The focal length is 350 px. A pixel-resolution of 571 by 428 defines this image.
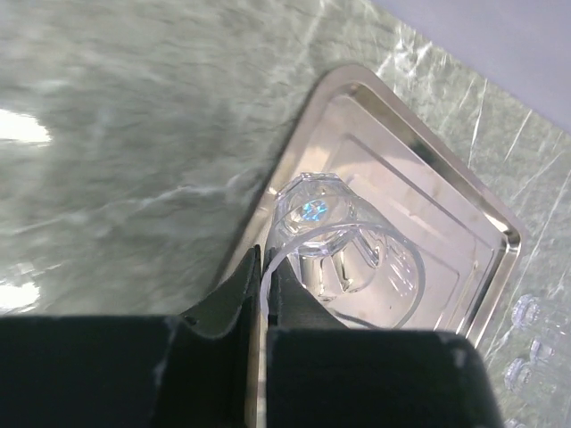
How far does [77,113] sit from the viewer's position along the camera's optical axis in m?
0.17

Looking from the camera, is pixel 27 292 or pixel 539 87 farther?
pixel 539 87

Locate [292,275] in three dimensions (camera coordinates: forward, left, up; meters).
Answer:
(0.111, -0.003, -0.019)

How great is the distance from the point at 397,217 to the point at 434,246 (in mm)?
67

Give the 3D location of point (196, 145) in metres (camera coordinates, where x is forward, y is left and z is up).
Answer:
(0.208, 0.052, 0.042)

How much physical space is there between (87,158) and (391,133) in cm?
21.6

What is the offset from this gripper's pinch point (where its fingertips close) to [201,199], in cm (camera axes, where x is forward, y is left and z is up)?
(6.7, 4.5, 2.8)

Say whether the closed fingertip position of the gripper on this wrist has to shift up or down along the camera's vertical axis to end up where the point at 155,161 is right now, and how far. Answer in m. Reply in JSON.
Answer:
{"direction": "up", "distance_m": 0.049}

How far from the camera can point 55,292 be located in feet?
0.61

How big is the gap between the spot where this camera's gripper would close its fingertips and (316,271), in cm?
8.3

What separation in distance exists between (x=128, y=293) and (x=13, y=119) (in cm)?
10.7

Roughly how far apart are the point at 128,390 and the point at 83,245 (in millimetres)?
187

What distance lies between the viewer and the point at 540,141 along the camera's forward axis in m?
0.40

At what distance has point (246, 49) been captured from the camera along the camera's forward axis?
0.21 meters

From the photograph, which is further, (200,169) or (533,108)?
(533,108)

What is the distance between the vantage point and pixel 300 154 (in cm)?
24.1

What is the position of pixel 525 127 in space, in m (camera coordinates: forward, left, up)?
(0.376, -0.262, 0.097)

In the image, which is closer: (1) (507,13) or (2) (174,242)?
(2) (174,242)

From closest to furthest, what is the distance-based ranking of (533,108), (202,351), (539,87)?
(202,351), (539,87), (533,108)

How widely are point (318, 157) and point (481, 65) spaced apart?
0.19m

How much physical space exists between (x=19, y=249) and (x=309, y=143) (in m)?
0.18

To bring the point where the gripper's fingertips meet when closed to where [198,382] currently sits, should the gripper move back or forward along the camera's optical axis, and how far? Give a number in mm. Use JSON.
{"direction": "back", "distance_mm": 101}

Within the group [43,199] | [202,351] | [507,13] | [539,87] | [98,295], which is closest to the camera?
[202,351]

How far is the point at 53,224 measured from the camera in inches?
7.09

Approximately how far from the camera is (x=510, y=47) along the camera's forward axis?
0.27 m

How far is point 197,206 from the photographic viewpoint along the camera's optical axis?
21.6 centimetres

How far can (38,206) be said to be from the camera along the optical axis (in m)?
0.18
